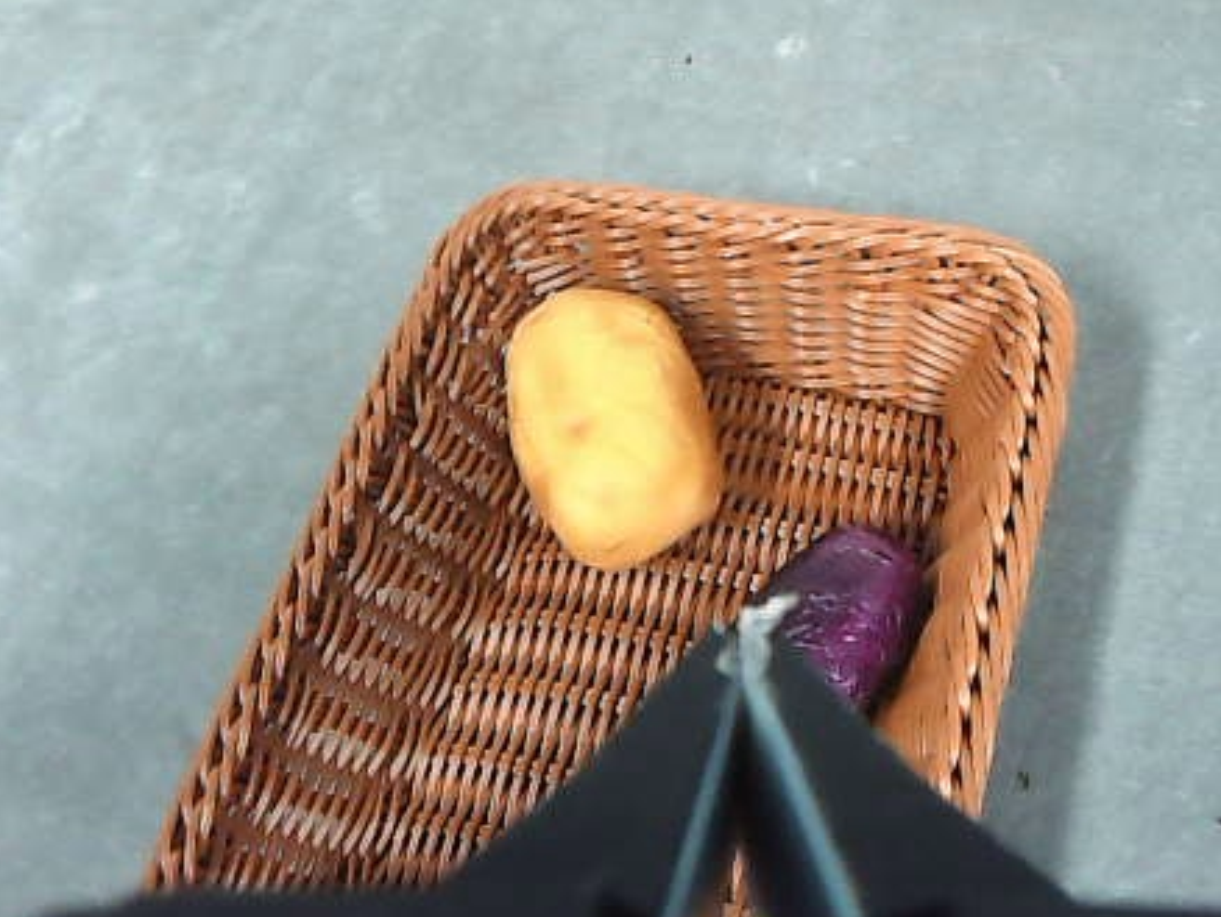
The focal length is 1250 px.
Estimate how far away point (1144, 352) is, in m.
0.398
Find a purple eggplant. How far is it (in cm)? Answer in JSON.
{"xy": [848, 609], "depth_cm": 32.4}
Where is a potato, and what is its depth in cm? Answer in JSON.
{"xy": [611, 425], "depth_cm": 33.9}
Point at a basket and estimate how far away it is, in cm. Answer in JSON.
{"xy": [377, 639], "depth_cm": 35.6}
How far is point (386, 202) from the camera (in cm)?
47.9
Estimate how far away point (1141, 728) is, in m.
0.347
